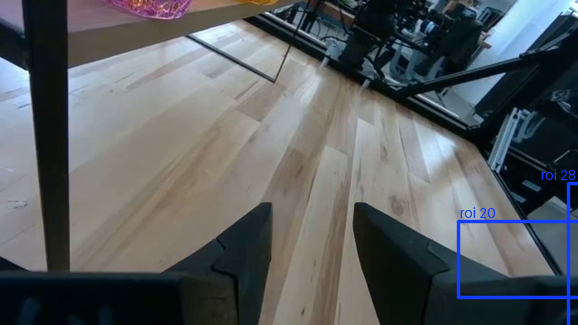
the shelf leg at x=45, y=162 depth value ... 9 centimetres
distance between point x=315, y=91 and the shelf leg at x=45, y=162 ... 48 centimetres
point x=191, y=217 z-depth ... 23 centimetres
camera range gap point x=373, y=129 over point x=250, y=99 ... 10 centimetres
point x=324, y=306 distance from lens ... 22 centimetres
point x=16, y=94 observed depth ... 24 centimetres
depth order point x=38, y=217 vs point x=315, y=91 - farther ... point x=315, y=91
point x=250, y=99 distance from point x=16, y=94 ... 24 centimetres
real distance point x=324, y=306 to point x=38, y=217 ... 20 centimetres
